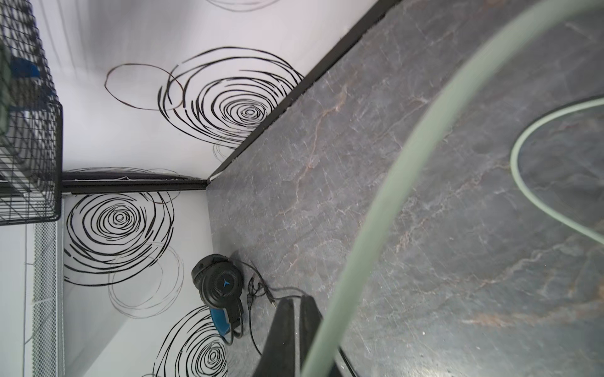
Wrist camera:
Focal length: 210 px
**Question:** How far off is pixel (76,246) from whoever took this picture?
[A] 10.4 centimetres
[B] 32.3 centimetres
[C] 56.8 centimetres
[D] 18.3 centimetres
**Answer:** C

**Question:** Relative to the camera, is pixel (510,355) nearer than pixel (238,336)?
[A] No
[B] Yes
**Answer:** B

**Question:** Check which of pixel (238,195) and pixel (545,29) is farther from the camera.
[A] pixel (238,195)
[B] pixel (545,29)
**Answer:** A

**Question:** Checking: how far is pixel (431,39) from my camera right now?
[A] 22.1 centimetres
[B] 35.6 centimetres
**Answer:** A

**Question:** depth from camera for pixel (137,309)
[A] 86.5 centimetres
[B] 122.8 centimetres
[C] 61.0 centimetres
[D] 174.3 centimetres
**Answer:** C

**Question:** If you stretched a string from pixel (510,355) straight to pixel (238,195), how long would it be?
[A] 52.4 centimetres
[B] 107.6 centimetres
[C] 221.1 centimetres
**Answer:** A

